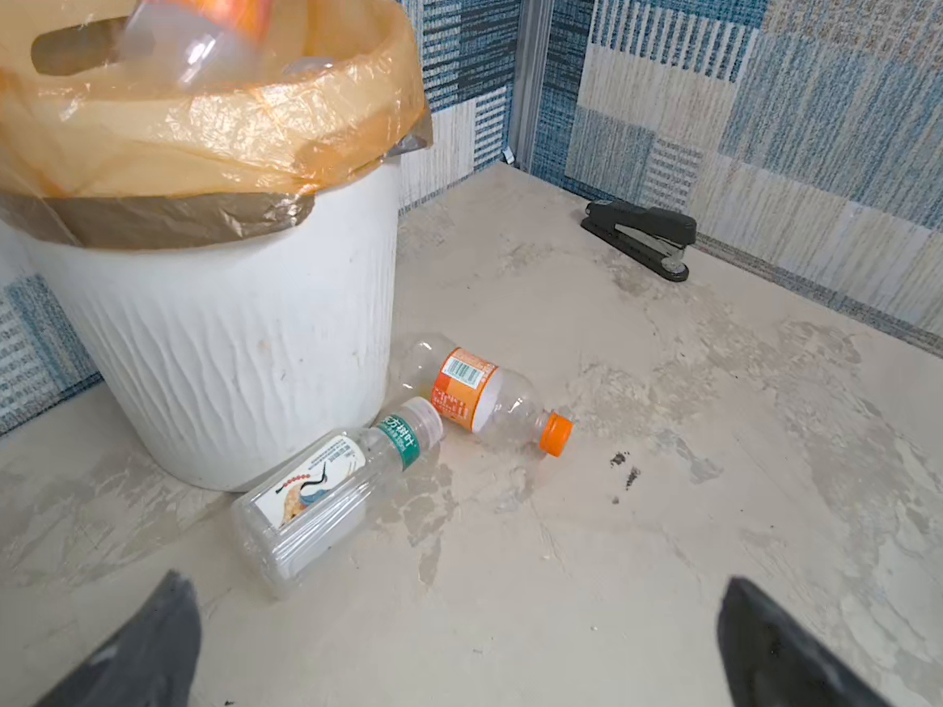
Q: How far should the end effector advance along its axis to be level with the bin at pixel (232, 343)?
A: around 0.215 metres
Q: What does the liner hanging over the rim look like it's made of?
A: It looks like thin, shiny plastic.
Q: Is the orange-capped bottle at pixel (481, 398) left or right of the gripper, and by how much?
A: right 0.023 metres
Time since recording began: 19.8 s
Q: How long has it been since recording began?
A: 19.8 seconds
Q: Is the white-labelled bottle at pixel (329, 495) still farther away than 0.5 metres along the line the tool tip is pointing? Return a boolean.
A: false
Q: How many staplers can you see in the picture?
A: Just one
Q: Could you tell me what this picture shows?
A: A lined white bin stands on a mottled pale floor with empty bottles beside it, a black stapler further back, and patchwork-patterned walls behind.
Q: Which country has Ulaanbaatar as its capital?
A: Mongolia
